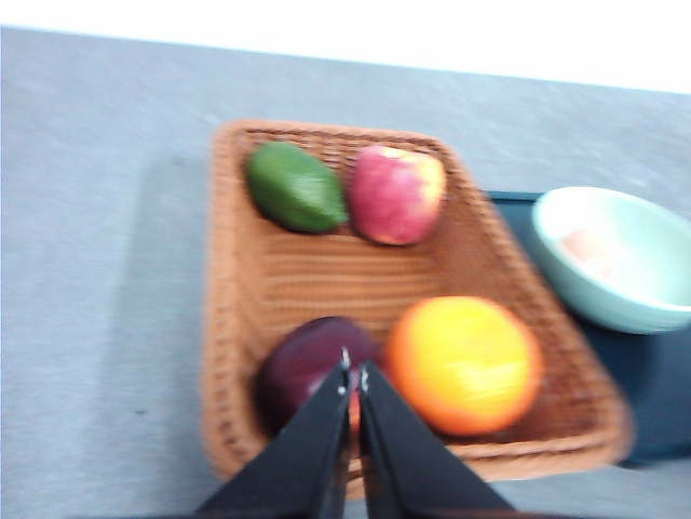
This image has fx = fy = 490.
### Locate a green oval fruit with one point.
x=297, y=189

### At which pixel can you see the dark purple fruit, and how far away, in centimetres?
x=308, y=362, 22.4 cm

